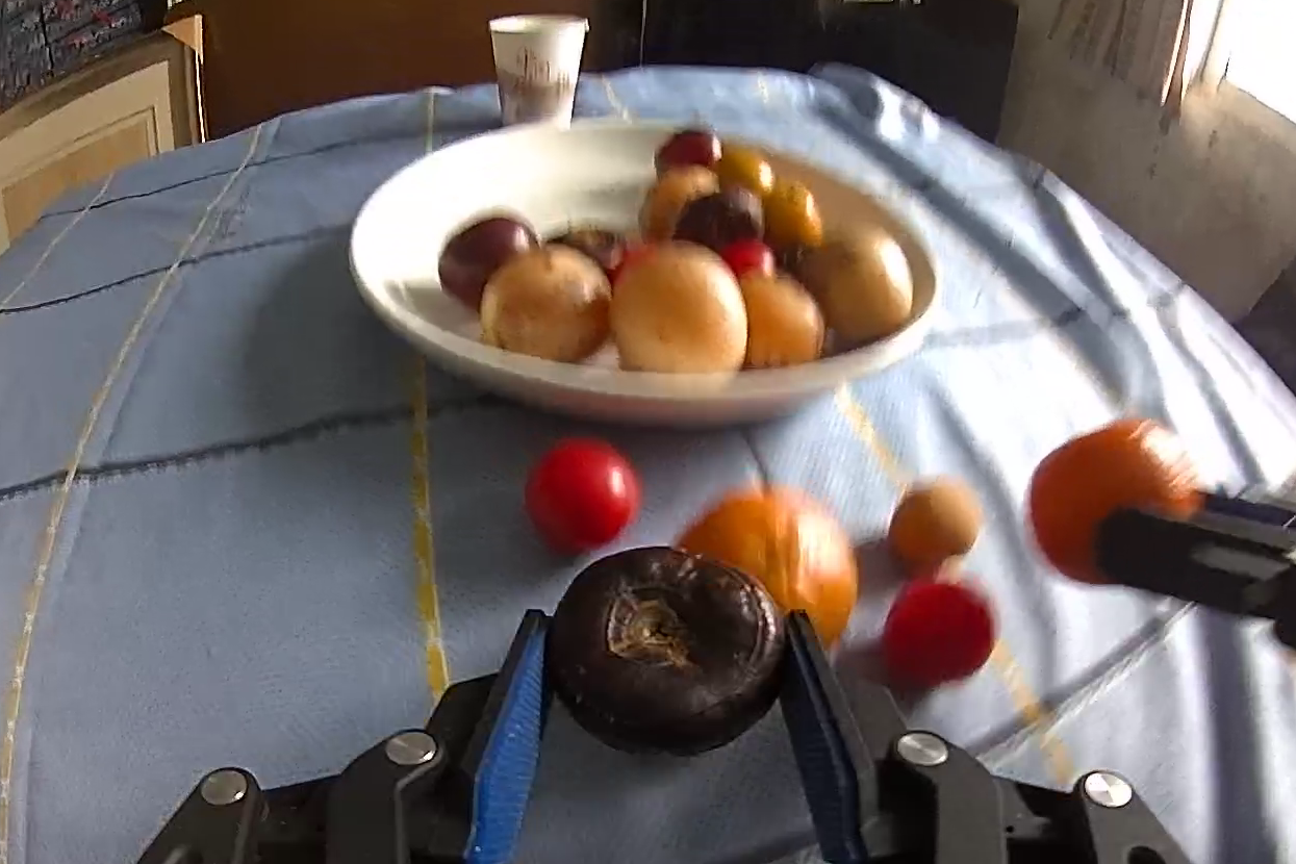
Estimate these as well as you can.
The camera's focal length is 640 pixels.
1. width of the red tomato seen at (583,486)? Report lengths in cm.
It measures about 3.0 cm.
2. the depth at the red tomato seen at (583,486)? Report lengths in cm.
The depth is 16.7 cm.
